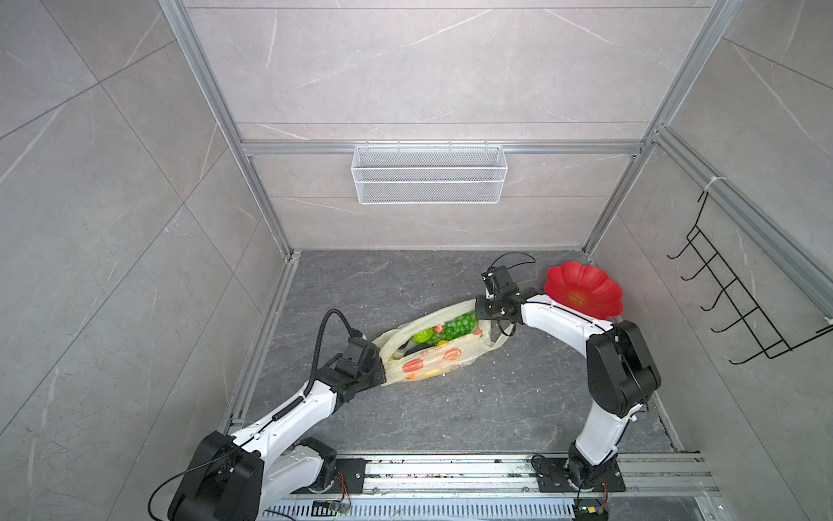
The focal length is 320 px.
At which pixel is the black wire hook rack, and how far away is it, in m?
(699, 239), 0.774 m
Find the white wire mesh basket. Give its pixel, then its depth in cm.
(391, 179), 90.1 cm
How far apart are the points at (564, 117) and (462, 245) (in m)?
0.549
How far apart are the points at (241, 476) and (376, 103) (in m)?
0.862
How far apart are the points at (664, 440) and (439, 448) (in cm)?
57.5
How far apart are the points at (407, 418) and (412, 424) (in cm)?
2.0
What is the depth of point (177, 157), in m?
0.729
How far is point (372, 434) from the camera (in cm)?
81.2
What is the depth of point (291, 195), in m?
1.082
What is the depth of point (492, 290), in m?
0.757
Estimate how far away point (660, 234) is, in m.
0.918
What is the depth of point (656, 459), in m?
0.785
